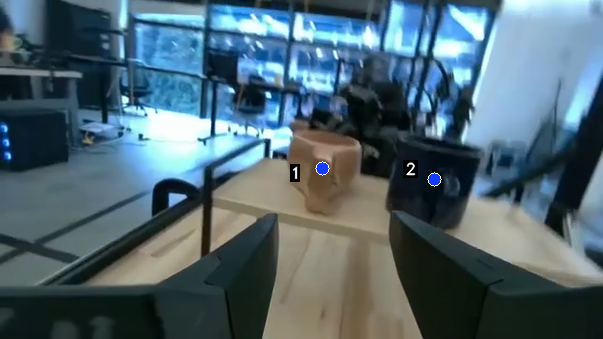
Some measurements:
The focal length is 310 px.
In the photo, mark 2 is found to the right of the gripper.
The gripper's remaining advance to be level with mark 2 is 190 mm.
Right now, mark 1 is 196 mm from the gripper tips.
